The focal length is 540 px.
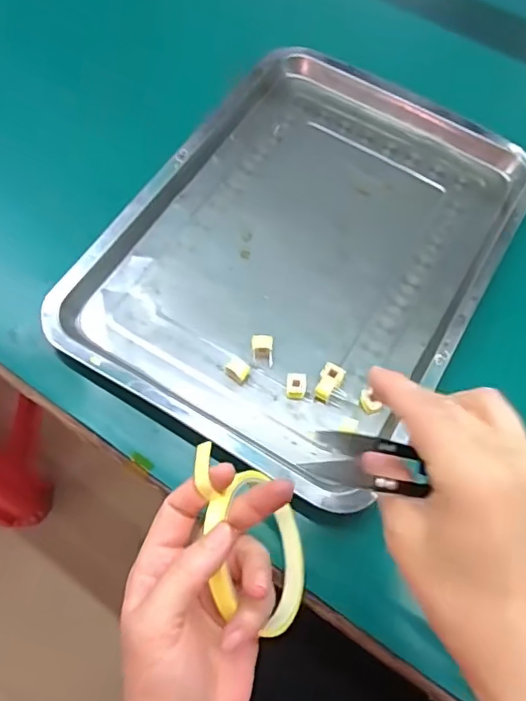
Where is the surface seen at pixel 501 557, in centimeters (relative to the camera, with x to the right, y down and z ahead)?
(8.7, 7.6, 19.9)

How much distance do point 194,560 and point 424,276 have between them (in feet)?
1.019

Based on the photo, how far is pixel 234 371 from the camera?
0.412 metres

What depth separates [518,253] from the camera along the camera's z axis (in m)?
0.555

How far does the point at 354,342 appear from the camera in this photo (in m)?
0.438

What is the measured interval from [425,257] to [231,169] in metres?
0.194

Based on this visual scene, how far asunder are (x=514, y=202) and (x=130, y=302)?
350mm

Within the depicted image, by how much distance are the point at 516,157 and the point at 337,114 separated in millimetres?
172

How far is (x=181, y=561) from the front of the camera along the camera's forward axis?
0.262 m

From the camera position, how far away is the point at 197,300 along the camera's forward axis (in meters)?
0.454

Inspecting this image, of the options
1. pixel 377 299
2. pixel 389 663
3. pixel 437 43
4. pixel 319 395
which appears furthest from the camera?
pixel 437 43

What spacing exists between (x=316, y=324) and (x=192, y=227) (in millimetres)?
141

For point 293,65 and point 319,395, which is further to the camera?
point 293,65

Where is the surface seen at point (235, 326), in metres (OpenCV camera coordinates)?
(-0.022, -0.019, 0.444)

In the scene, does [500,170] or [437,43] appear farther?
[437,43]

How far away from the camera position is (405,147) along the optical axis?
0.525m

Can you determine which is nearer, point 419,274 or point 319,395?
point 319,395

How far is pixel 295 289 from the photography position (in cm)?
46.0

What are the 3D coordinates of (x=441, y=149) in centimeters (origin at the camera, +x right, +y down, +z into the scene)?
(17.2, -19.4, 52.4)

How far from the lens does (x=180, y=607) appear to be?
9.96 inches

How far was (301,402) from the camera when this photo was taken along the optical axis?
1.355 feet

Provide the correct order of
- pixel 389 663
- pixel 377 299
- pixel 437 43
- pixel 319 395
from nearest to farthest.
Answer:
pixel 389 663 < pixel 319 395 < pixel 377 299 < pixel 437 43

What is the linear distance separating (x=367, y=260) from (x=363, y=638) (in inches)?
11.50
